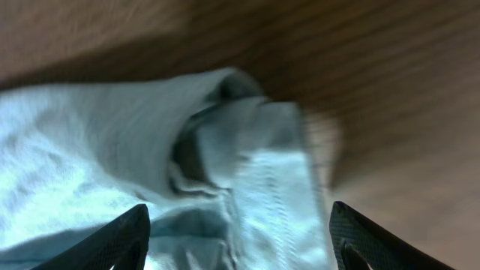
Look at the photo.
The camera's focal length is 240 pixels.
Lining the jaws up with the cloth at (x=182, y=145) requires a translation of 0.02 metres to the left and 0.03 metres up.
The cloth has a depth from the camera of 0.09 metres.
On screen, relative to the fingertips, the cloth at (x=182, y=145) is higher.
